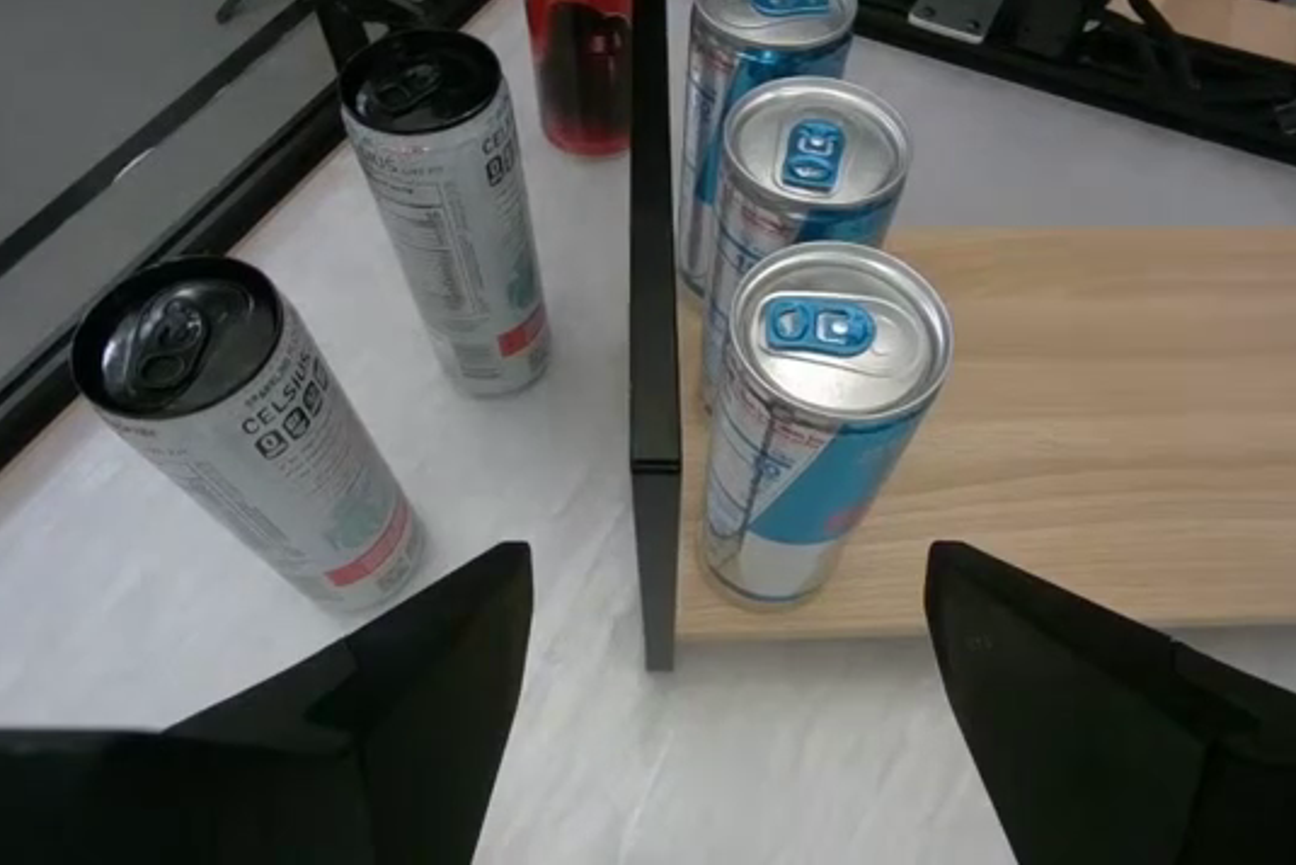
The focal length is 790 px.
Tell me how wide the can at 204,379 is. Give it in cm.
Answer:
5
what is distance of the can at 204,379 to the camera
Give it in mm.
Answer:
200
